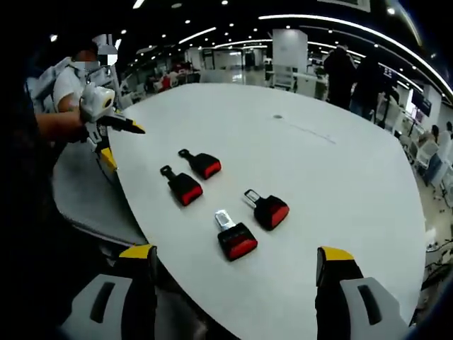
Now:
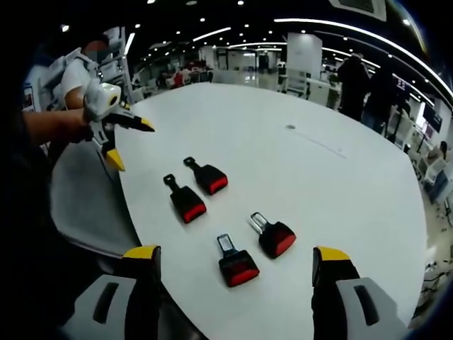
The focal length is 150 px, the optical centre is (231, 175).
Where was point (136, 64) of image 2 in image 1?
[123, 70]
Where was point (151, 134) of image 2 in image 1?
[142, 135]
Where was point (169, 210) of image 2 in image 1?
[167, 197]
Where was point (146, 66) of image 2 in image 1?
[133, 71]
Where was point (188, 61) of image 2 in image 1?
[175, 64]
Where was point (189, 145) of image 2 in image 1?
[182, 139]
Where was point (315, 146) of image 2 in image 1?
[302, 131]
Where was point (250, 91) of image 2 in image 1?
[238, 88]
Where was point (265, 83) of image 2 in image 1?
[252, 80]
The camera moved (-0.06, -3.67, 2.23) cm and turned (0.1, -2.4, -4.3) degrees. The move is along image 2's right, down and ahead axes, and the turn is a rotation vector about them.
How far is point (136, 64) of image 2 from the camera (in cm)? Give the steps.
Match in image 1: (123, 70)
Lens distortion: too large to triangulate
Depth ≈ 345.7 cm
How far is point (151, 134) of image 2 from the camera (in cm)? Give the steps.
Match in image 1: (142, 135)
Lens distortion: too large to triangulate
Depth ≈ 58.3 cm
